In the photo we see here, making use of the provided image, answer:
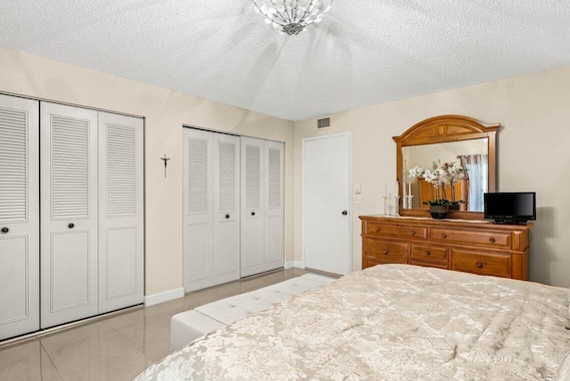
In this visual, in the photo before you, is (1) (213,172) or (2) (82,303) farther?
(1) (213,172)

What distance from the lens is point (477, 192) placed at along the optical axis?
11.8 ft

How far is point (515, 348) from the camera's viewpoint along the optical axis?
115cm

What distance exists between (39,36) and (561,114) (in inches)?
187

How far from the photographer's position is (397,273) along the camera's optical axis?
2.22 m

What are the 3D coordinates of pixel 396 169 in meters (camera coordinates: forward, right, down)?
(4.24, 1.49, -0.27)

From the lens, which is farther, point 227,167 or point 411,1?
point 227,167

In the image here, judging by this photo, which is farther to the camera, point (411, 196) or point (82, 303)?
point (411, 196)

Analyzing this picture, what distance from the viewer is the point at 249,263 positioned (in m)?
4.75

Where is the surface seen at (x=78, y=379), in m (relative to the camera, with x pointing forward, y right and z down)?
(2.11, -1.42, 1.30)

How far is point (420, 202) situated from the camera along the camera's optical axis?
4.04 meters

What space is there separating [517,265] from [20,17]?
454 cm

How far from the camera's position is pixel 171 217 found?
3804 millimetres

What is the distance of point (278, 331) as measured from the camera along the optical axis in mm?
1281

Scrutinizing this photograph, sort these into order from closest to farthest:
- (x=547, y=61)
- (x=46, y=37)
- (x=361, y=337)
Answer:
1. (x=361, y=337)
2. (x=46, y=37)
3. (x=547, y=61)

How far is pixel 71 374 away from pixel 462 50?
13.2 ft

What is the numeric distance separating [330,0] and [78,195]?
2.86 meters

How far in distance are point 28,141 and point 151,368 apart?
2.64 m

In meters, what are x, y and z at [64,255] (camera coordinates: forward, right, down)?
(2.99, -2.14, 0.63)

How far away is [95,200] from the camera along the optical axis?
320cm

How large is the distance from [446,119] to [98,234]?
4121mm

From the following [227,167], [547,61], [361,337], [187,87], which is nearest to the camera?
[361,337]

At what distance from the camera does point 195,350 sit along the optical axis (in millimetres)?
1171
